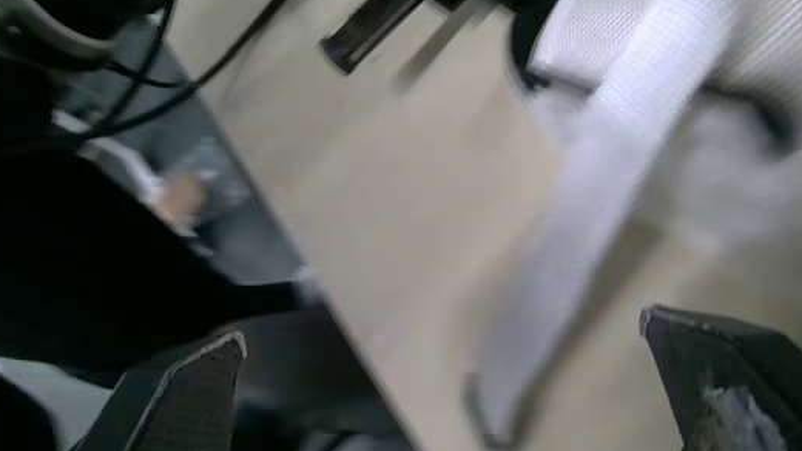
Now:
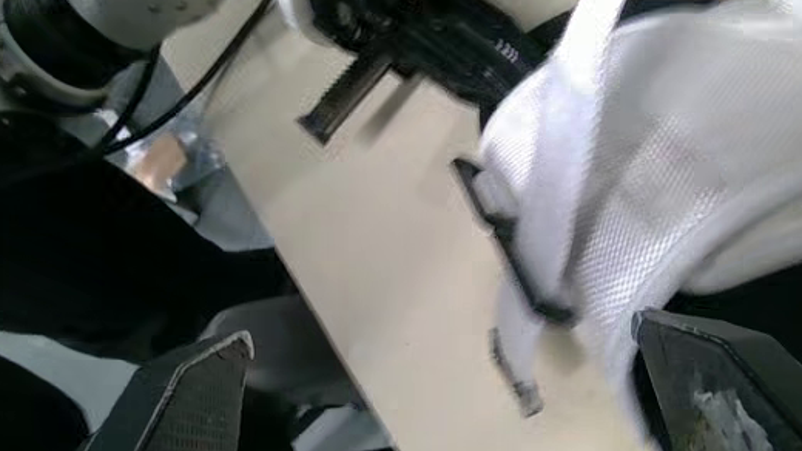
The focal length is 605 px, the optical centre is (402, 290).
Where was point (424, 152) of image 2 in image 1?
[466, 97]
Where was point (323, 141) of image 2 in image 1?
[347, 70]
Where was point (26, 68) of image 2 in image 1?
[22, 5]
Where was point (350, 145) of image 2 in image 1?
[382, 94]
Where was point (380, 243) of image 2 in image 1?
[417, 201]
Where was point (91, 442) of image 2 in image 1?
on the gripper
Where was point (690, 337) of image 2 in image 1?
on the gripper
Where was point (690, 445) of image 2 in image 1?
on the gripper
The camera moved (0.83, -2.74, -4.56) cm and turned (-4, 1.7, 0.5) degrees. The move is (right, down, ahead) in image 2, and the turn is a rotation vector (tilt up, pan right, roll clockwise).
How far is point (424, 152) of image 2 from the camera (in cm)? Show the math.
In image 1: (466, 97)
Lens distortion: small
Without the rotation = (466, 97) rotated by (4, -1.7, -0.5) degrees = (447, 49)
Parallax in y = 49 − 152 = -103 px
Pixels from centre = 49 − 290 = -241 px
Depth = (focal length × move down − pixels from centre × move ahead) ÷ parallax = (605 × (-2.74) − (-241) × (-4.56)) ÷ (-103) = (-1657.7 − 1098.96) ÷ (-103) = -2756.66 ÷ (-103) = 26.8 cm
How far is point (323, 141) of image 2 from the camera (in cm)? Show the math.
In image 1: (347, 70)
Lens distortion: small
Without the rotation = (347, 70) rotated by (4, -1.7, -0.5) degrees = (325, 21)
Parallax in y = 21 − 141 = -120 px
Pixels from centre = 21 − 290 = -269 px
Depth = (focal length × move down − pixels from centre × move ahead) ÷ parallax = (605 × (-2.74) − (-269) × (-4.56)) ÷ (-120) = (-1657.7 − 1226.64) ÷ (-120) = -2884.34 ÷ (-120) = 24.0 cm
